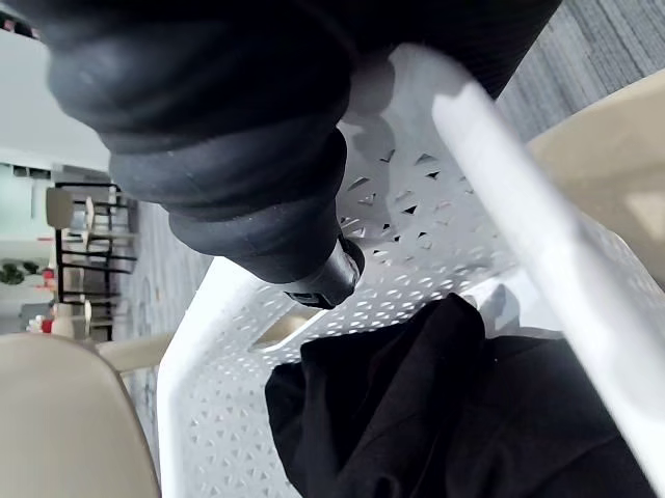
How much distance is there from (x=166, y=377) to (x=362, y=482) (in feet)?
0.46

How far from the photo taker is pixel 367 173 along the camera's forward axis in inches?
3.76

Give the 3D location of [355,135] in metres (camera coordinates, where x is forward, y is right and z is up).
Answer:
(0.086, 0.009, 0.034)

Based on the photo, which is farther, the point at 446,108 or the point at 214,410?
the point at 214,410

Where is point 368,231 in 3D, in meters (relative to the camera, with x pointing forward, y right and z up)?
(0.124, 0.017, 0.011)

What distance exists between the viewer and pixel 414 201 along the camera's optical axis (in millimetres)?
117

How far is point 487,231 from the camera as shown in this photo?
146 millimetres

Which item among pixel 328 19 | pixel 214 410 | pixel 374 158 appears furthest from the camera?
pixel 214 410

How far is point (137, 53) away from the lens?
0.124ft

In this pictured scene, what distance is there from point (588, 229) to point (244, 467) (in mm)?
237

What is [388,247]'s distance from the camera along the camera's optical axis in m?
0.14

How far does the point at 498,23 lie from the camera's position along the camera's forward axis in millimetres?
71

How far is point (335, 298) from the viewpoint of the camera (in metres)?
0.11

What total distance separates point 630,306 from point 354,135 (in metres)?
0.07

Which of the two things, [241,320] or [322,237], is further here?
[241,320]

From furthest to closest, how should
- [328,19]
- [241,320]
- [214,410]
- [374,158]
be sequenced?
[214,410], [241,320], [374,158], [328,19]

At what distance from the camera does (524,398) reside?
131mm

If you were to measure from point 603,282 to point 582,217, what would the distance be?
0.02 metres

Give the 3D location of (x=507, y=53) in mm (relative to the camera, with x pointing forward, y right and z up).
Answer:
(82, 48, 55)

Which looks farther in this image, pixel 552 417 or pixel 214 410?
pixel 214 410

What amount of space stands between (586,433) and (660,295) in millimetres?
109

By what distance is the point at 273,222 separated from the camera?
6.3cm
